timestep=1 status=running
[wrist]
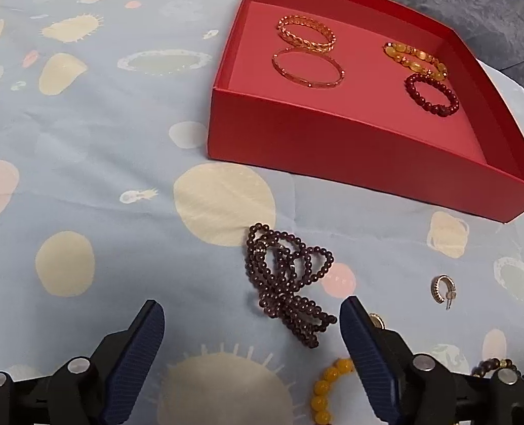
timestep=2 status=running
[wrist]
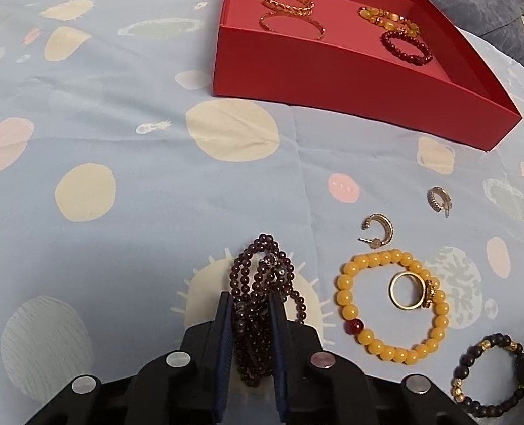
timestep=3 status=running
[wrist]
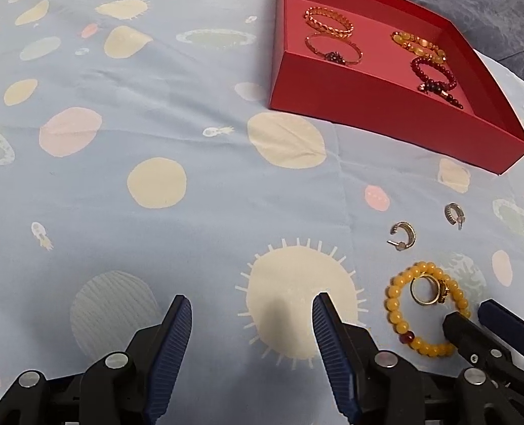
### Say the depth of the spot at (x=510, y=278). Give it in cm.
I'd estimate 19.0 cm.

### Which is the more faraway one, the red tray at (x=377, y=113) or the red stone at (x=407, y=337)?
Farther: the red tray

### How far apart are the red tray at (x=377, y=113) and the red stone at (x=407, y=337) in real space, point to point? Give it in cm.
Looks like 15.2 cm.

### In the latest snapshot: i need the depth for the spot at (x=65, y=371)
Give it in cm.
Around 11.5 cm.

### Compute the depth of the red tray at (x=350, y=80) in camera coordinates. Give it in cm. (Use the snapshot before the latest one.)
It's about 17.1 cm away.

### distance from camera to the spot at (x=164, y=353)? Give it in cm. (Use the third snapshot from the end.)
12.2 cm or so.

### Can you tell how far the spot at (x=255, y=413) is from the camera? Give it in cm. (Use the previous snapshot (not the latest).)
Maybe 10.9 cm.

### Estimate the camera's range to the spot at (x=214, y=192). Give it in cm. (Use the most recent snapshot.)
Approximately 17.6 cm.

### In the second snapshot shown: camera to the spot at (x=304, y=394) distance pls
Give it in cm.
I'd estimate 6.9 cm.

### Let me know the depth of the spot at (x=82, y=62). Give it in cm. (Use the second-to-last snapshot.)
Estimated at 18.3 cm.

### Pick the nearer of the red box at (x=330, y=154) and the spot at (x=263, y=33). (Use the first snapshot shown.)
The red box at (x=330, y=154) is nearer the lens.

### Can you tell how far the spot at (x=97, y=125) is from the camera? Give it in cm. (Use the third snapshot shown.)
Roughly 18.4 cm.

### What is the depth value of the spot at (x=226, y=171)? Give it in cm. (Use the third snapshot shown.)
Looks like 18.4 cm.

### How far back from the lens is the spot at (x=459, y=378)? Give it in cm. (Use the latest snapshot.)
The camera is 6.6 cm from the spot at (x=459, y=378).

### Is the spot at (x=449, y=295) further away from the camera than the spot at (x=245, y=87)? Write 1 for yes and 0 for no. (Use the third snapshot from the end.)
0

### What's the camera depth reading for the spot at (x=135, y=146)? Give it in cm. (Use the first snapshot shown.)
The spot at (x=135, y=146) sits about 16.8 cm away.

